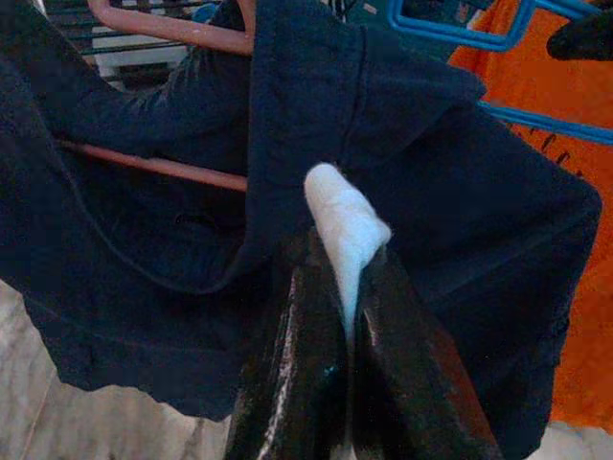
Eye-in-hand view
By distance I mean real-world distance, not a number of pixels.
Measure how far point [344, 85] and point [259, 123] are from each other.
2.9 centimeters
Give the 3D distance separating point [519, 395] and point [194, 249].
22.0 centimeters
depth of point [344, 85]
12.2 centimeters
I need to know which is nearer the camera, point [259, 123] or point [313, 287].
point [313, 287]
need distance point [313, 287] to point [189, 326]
14.1 centimeters
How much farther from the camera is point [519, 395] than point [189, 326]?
5.8 centimeters
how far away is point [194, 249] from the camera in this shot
17.6 centimeters
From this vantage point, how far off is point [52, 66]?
16.6 centimeters
